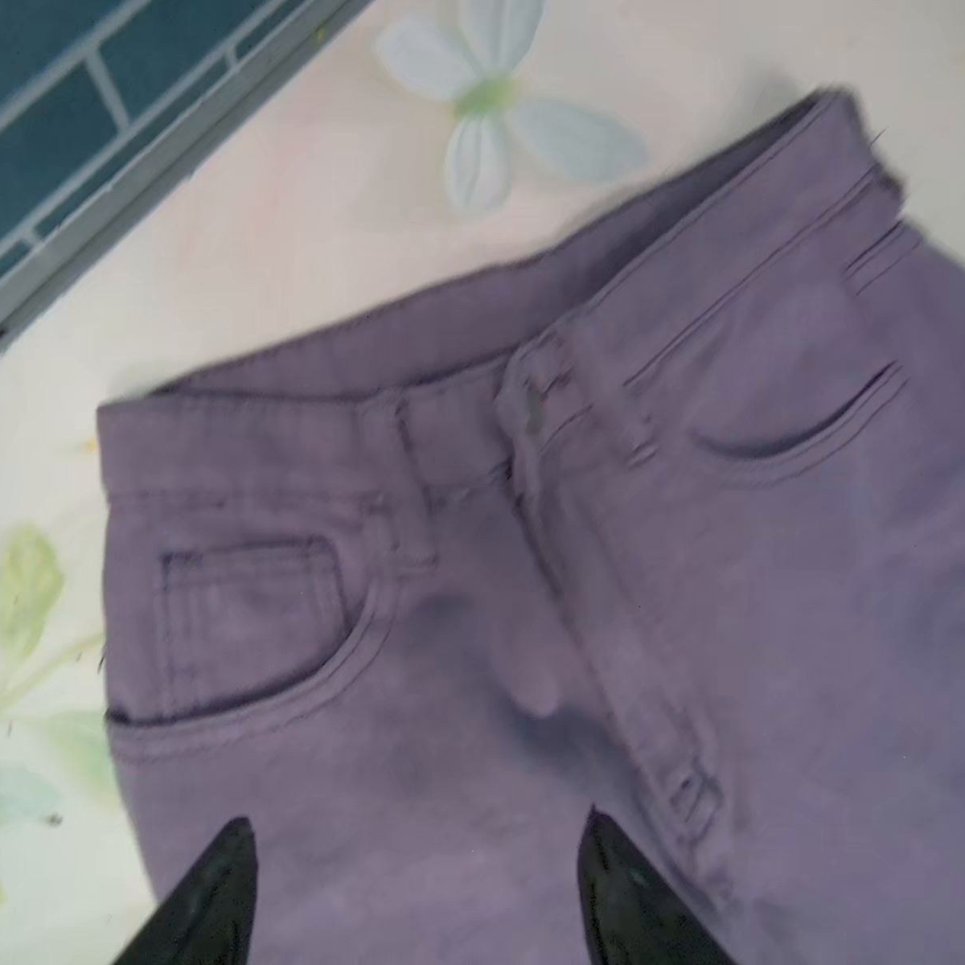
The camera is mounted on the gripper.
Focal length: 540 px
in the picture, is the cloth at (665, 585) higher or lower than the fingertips higher
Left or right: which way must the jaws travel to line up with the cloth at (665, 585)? right
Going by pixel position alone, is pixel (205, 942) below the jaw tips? yes
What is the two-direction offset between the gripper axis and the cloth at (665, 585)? right by 96 mm; down by 22 mm
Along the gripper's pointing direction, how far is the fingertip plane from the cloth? 109 mm
